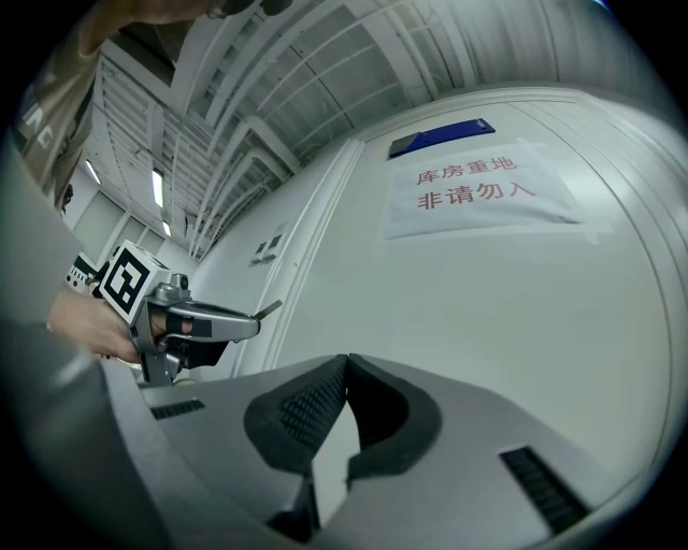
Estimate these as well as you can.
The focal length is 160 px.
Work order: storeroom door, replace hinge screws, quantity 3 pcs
[request] What's the as-the-crow-flies distance from the blue plate at [441, 136] to the paper notice at [478, 192]? [m]
[reply] They're about 0.259 m apart.
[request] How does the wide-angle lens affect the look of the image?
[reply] It bends straight lines into curves and leaves dark rounded corners.
[request] how far away is the paper notice at [478, 192] from the camera in this shot
[m]
[reply] That's 0.192 m.
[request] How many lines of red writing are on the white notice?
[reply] Two lines
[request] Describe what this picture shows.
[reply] A fisheye view over a grey gripper with black jaws shows a pale door bearing a white notice with red Chinese writing, while a hand at the left holds another gripper fitted with a black-and-white marker cube.
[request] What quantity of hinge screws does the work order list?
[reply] 3 pcs
